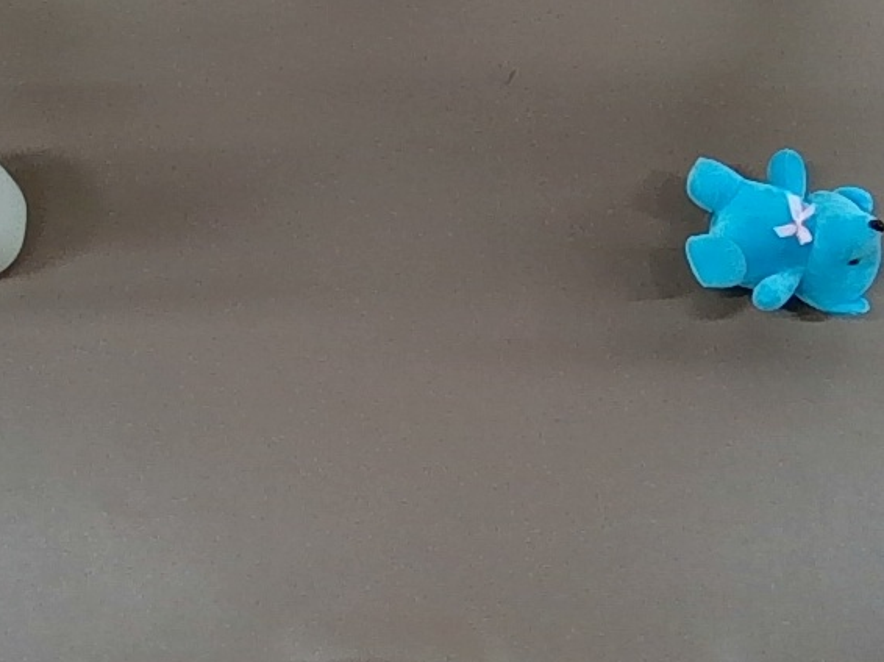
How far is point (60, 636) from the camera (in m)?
0.993
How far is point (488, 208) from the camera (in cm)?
113.6
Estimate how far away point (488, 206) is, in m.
1.137
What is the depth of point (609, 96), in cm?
118.3
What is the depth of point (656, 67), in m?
1.196
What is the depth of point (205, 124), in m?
1.179
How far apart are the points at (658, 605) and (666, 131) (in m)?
0.504
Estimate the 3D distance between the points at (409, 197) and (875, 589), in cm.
60.3
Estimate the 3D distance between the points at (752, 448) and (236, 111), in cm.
66.3
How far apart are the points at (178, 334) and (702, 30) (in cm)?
69.4
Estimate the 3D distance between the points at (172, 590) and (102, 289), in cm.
32.3
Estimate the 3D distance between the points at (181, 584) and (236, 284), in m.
0.308
